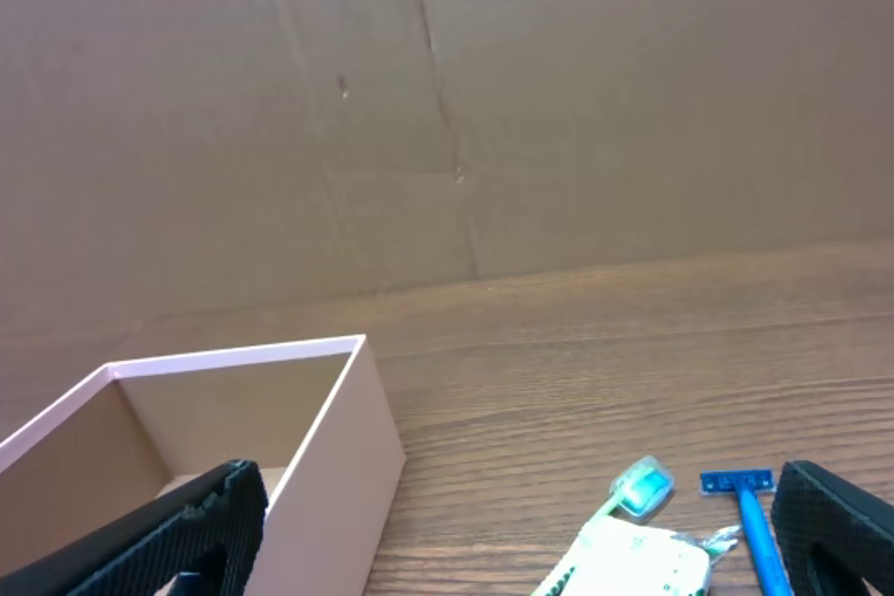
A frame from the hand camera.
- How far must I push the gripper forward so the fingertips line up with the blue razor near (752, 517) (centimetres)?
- About 13.7 cm along the axis.
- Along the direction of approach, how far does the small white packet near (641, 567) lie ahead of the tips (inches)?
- 4.2 in ahead.
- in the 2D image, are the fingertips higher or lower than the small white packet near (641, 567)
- The fingertips are higher in the 2D image.
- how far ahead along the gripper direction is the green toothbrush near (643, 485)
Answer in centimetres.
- Something like 16.6 cm.
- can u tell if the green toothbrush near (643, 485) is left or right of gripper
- I'm going with right.
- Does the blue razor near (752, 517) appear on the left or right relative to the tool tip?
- The blue razor near (752, 517)? right.
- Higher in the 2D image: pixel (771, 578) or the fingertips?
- The fingertips are higher in the 2D image.
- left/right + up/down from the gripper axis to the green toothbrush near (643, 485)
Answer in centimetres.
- Aligning the claw with the green toothbrush near (643, 485) in the gripper's own frame takes 7.5 cm to the right and 15.9 cm down.
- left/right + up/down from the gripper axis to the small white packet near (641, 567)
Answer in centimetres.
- The gripper should go 6.1 cm to the right and 15.1 cm down.
